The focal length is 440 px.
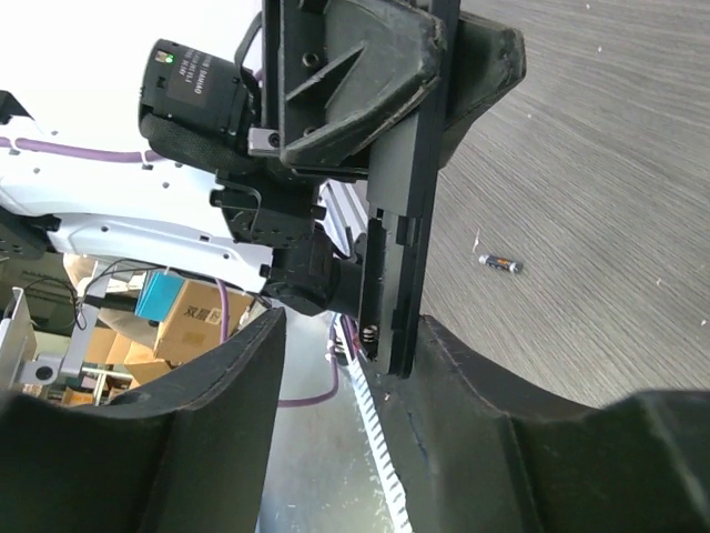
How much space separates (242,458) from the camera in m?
0.090

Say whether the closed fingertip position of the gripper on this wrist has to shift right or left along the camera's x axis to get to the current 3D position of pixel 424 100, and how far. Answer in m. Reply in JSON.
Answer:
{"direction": "right", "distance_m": 0.021}

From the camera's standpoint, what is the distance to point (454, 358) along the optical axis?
9.8 cm

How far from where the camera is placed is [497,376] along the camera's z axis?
0.087 metres

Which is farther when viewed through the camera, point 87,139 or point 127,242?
point 127,242

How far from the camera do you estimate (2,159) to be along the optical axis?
11.86 inches

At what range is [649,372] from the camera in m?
0.255

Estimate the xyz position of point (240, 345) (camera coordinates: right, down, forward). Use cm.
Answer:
(-2.8, 1.9, 10.5)

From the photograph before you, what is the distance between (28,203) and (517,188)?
15.59 inches

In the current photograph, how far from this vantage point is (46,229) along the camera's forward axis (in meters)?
0.364

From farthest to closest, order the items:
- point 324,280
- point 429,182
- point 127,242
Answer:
point 324,280 > point 127,242 > point 429,182

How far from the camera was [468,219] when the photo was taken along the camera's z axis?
431mm

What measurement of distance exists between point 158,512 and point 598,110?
15.22 inches

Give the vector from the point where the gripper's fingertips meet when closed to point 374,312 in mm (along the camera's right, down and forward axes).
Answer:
(9, -1, 9)

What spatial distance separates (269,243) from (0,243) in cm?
23.3

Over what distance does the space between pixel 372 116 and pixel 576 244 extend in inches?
10.05

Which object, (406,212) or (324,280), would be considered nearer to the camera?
(406,212)

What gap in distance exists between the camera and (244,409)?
0.299ft

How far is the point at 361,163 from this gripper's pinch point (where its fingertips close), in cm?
6.3

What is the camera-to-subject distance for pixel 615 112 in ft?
1.064

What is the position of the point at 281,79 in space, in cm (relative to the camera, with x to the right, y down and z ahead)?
(-2.9, -7.1, 16.4)

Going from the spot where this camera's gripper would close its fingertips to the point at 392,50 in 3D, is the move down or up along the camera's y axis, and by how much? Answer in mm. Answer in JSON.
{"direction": "up", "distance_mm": 73}

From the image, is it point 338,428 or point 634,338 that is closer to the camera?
point 634,338

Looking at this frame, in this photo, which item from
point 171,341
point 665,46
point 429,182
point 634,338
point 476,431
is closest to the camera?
point 476,431

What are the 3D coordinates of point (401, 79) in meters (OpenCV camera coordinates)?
(0.011, -0.046, 0.107)

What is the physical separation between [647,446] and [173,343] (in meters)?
1.041

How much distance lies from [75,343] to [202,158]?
0.648 metres
